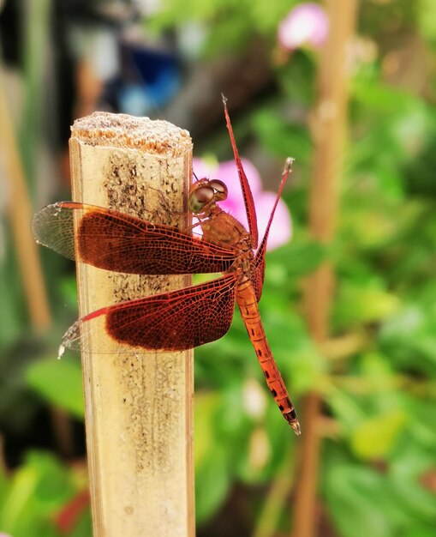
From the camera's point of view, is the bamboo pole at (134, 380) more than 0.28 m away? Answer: nope
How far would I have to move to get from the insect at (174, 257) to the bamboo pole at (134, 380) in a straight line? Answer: 0.025 m
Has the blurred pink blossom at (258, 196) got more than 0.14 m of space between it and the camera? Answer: yep
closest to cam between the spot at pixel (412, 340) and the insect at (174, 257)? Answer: the insect at (174, 257)
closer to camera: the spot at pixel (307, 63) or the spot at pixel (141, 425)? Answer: the spot at pixel (141, 425)
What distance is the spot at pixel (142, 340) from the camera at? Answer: 0.141 m
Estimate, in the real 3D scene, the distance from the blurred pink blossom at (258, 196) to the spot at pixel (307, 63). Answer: 0.068 m
